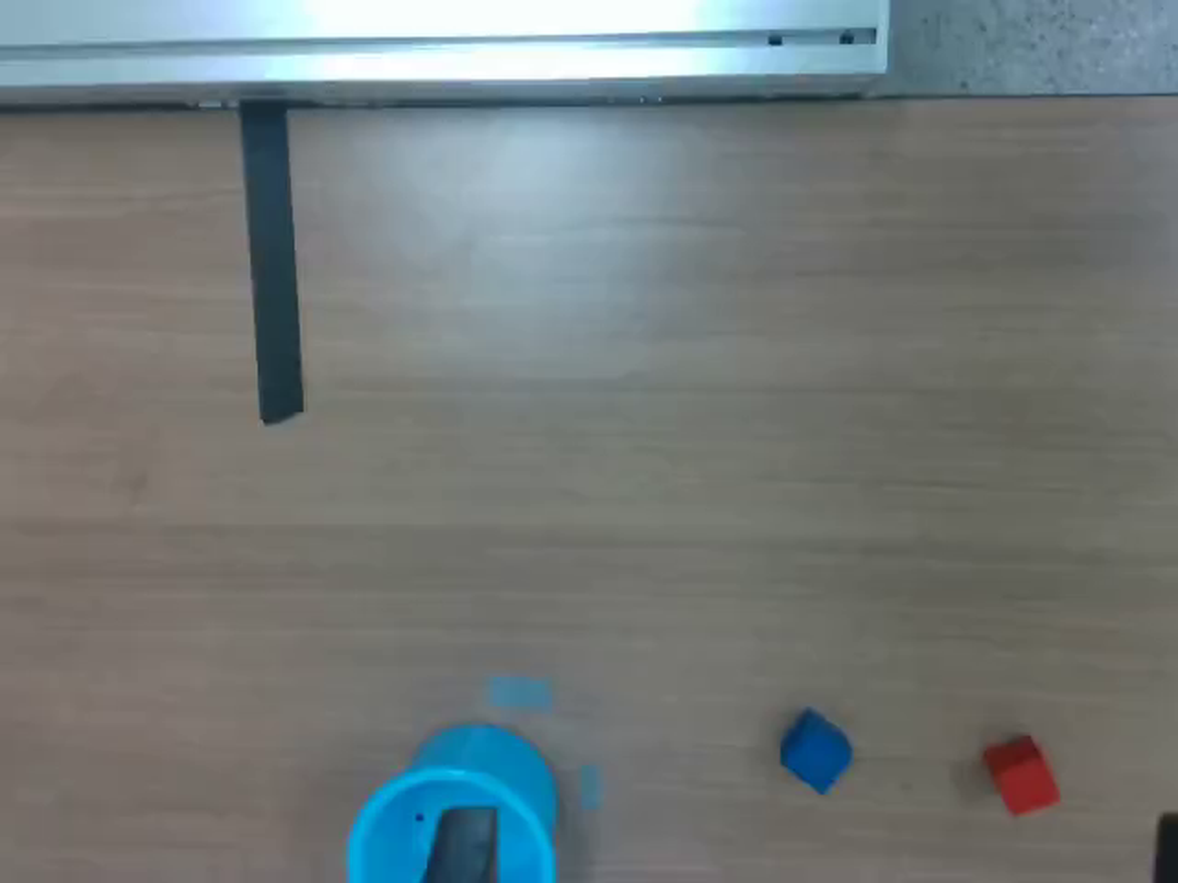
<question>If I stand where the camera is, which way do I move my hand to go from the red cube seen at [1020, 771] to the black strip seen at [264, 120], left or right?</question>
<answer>Left.</answer>
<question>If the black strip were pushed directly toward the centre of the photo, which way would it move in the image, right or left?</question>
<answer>Right.</answer>
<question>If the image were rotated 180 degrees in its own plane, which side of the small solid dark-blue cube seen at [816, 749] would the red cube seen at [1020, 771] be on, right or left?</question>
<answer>Left.</answer>
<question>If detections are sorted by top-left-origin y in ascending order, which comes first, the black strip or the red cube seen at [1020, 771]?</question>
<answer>The black strip.</answer>
